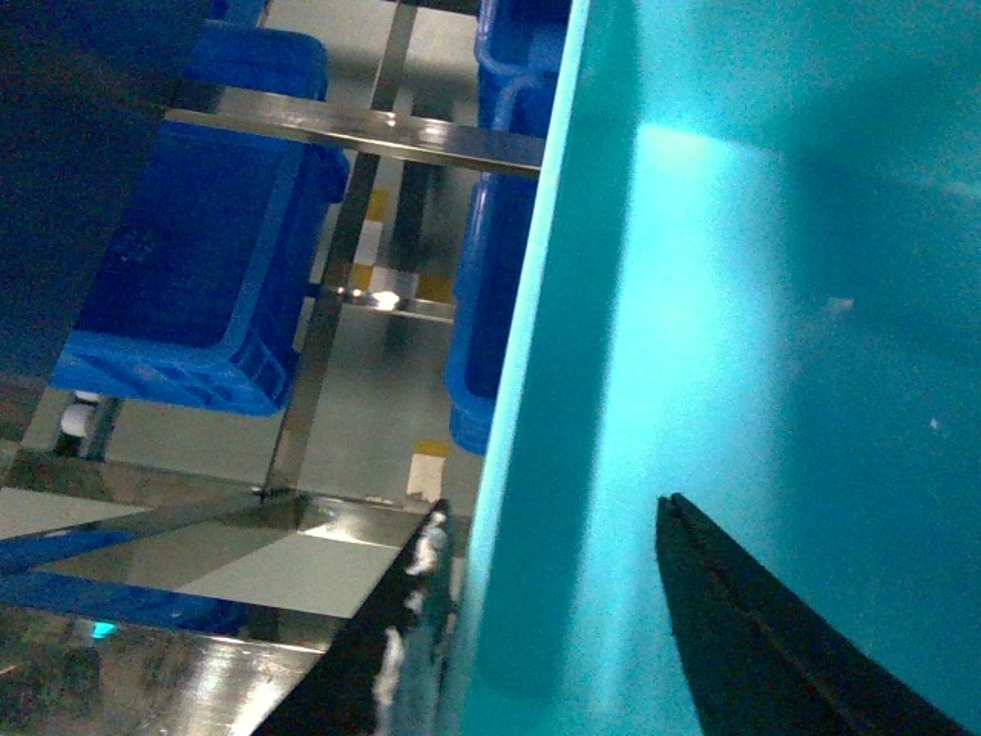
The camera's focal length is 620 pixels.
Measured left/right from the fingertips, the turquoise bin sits 78 mm to the right.
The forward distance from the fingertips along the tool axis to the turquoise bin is 123 mm.
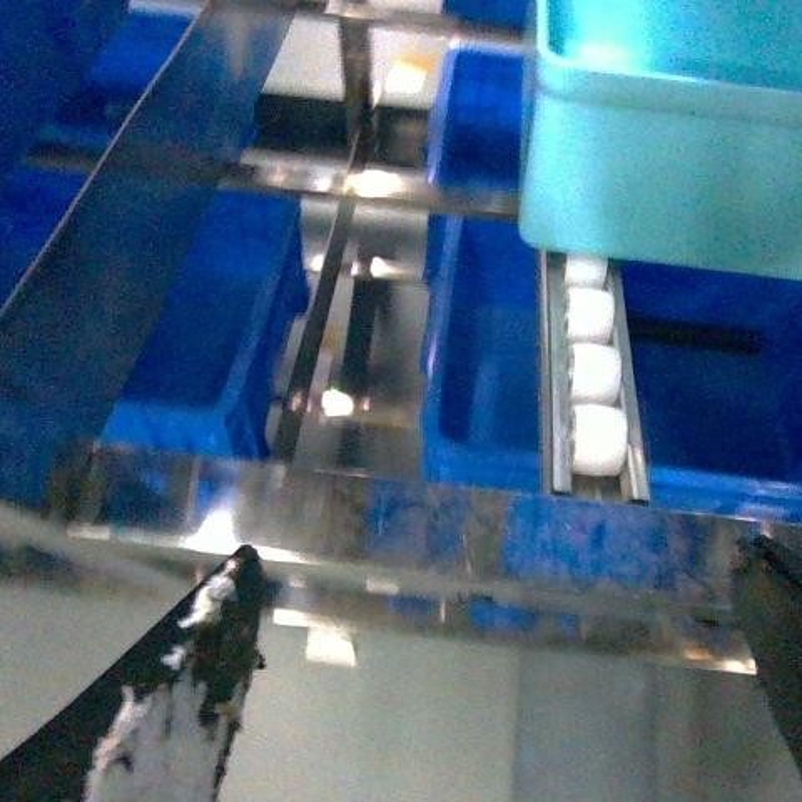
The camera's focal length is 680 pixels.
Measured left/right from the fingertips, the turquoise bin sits 127 mm to the right.
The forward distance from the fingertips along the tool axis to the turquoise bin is 221 mm.
